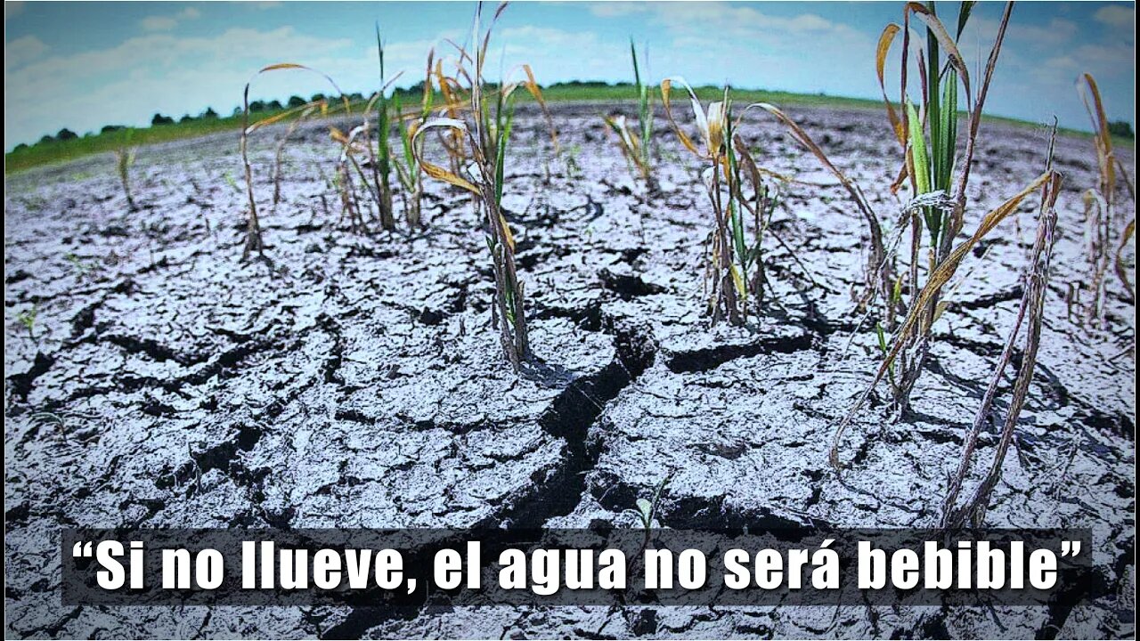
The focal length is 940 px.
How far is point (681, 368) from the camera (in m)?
1.039
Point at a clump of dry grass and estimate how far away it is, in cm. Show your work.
Location: (1022, 374)
Edges: (964, 524), (1054, 128)
Size in the image = √((1054 - 964)² + (524 - 128)²) = 406 px
Real size ≈ 30.6 cm
Depth = focal length · real size / size in the image = 940 · 30.6 / 406 = 70.8 cm
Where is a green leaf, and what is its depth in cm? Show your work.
Location: (918, 150)
Edges: (908, 101), (924, 193)
Size in the image = √((924 - 908)² + (193 - 101)²) = 93 px
Real size ≈ 8.8 cm
Depth = focal length · real size / size in the image = 940 · 8.8 / 93 = 88.9 cm
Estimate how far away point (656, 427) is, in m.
0.947
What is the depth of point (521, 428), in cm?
94.4
